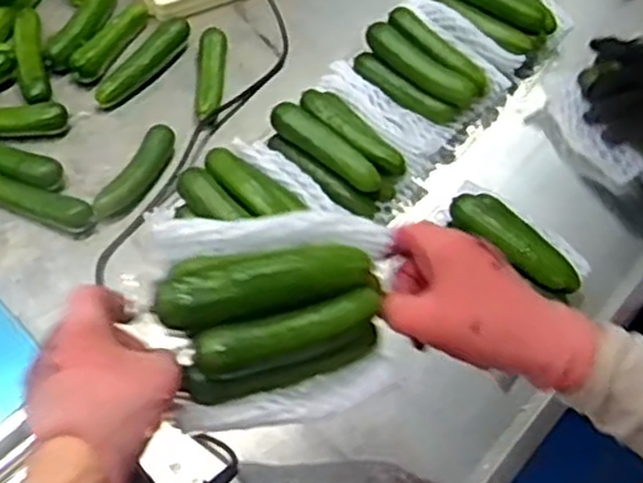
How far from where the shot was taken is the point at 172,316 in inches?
17.89

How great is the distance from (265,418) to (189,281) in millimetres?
92

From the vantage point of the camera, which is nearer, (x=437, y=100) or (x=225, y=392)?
(x=225, y=392)

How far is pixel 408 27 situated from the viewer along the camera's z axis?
841mm

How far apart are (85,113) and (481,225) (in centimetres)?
43.6

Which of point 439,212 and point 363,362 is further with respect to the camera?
point 439,212

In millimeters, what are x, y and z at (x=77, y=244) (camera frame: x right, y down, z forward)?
(-244, 3, 781)

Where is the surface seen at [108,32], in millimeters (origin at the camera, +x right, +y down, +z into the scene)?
(-233, -228, 862)

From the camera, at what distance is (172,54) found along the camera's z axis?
874mm

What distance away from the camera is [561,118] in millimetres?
857

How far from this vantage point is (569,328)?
46.6 centimetres

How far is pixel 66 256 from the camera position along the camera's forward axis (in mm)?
772

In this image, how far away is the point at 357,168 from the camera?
76.2 cm

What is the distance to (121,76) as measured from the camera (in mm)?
840

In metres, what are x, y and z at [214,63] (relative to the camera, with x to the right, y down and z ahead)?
(-0.116, -0.194, 0.858)

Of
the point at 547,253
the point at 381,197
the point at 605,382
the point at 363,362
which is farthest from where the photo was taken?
the point at 381,197

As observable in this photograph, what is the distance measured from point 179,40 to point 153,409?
54.7cm

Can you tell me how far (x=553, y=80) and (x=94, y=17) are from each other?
0.515 metres

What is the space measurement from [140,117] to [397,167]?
284 millimetres

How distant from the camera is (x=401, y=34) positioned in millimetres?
837

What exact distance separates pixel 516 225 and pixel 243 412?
0.381 m

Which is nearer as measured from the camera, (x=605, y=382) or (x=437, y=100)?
(x=605, y=382)

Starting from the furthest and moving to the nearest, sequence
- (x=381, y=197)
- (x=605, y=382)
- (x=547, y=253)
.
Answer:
(x=381, y=197) → (x=547, y=253) → (x=605, y=382)
